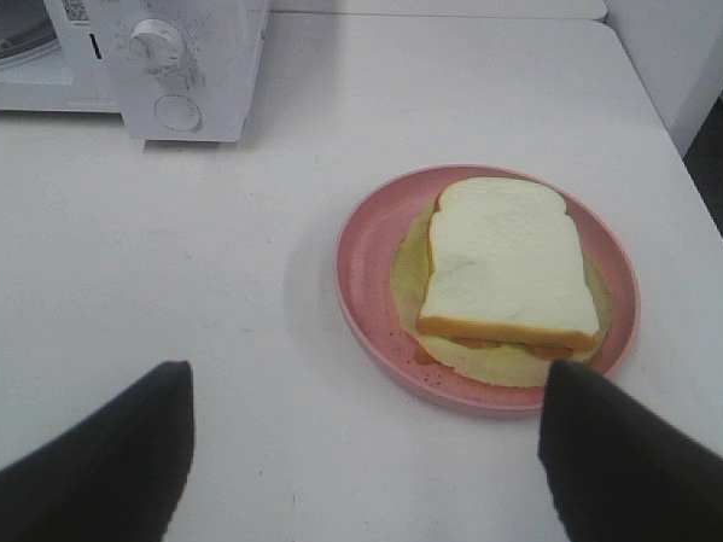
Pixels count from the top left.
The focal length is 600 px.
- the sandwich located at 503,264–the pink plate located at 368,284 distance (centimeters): 10
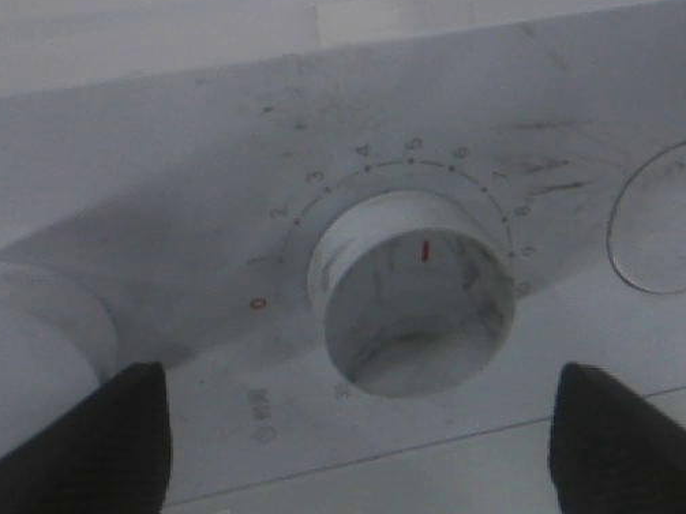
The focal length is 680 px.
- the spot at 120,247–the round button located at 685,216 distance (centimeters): 11
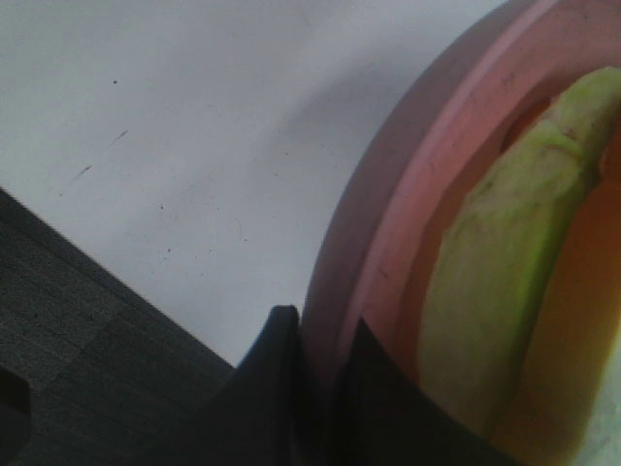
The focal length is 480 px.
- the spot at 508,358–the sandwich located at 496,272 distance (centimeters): 2
